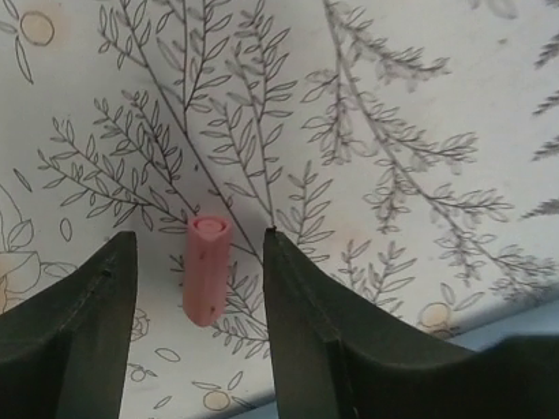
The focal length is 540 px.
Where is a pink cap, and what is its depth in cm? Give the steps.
Pixel: (209, 234)
Endpoints: (186, 269), (228, 272)
Apparent size = √((228 - 186)² + (272 - 269)²) = 42 px
Physical size ≈ 1.2 cm
Distance = focal length × physical size / apparent size = 540 × 1.2 / 42 = 15.4 cm
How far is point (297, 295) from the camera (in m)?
0.095
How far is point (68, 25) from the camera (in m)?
0.130
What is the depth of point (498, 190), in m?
0.145
